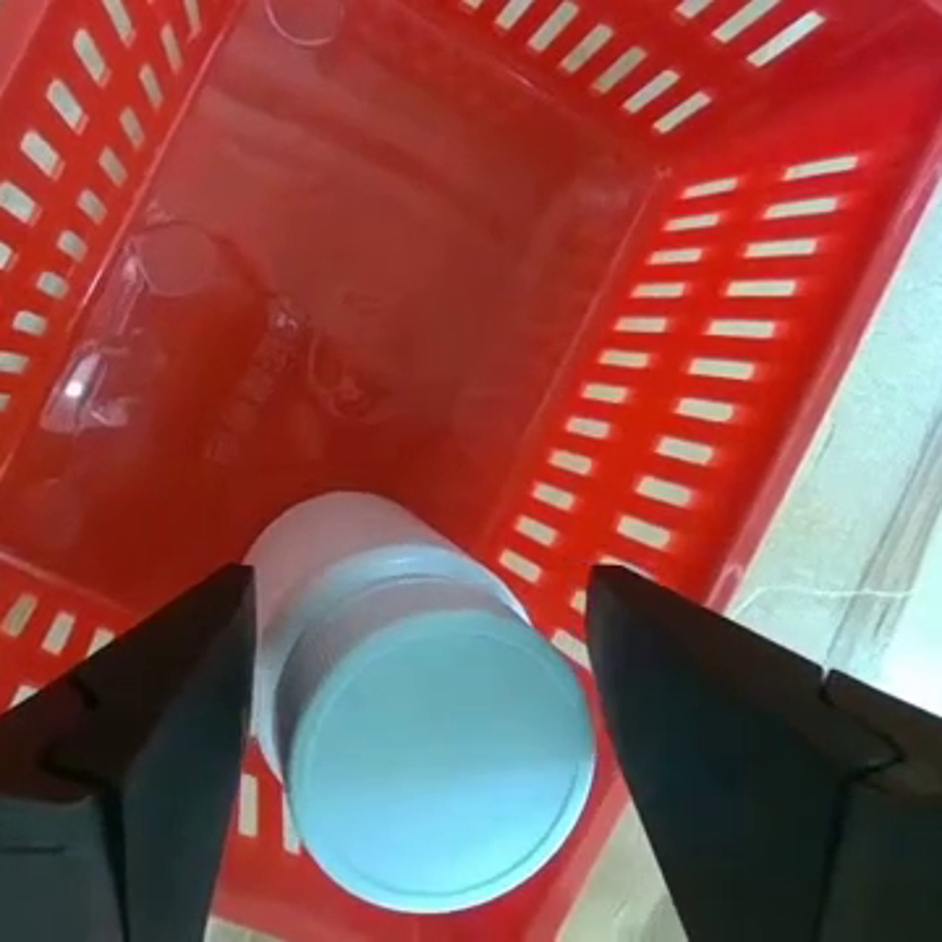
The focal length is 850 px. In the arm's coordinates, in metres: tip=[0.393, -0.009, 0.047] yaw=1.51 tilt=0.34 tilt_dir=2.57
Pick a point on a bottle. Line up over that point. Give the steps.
Bottle: at (422, 707)
Going straight down, the gripper lands at: (441, 613)
Offset right in the picture ≈ -0.005 m
Offset up in the picture ≈ -0.008 m
Picture right, in the arm's axes = (cos(yaw), sin(yaw)) = (cos(1.51), sin(1.51)) = (0.061, 0.998)
Picture up, in the arm's axes = (-sin(yaw), cos(yaw)) = (-0.998, 0.061)
Move = offset right × picture right + offset up × picture up = -0.005 × (0.061, 0.998) + (-0.008) × (-0.998, 0.061) = (0.008, -0.005) m
Target = tip + move = (0.393, -0.009) + (0.008, -0.005) = (0.401, -0.014) m
Distance to move = √(0.008² + (-0.005)²) = 0.009 m
Already lined up (within 0.02 m)? 0.009 < 0.02, so yes
